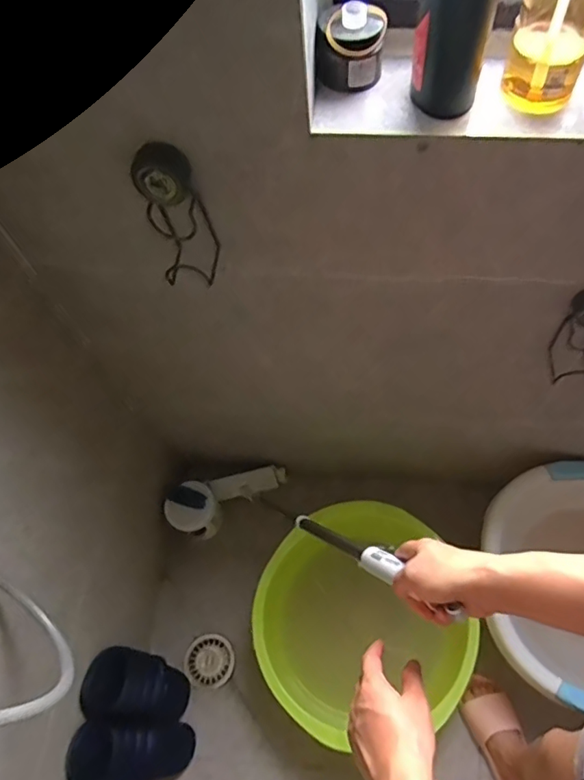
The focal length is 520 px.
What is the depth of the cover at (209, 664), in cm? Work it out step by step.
Edges: (210, 633), (210, 689)
Physical span ≈ 13.0 cm
Apparent span = 689 − 633 = 56 px
Depth = focal length × physical span / apparent span = 520 × 13.0 / 56 = 120.7 cm
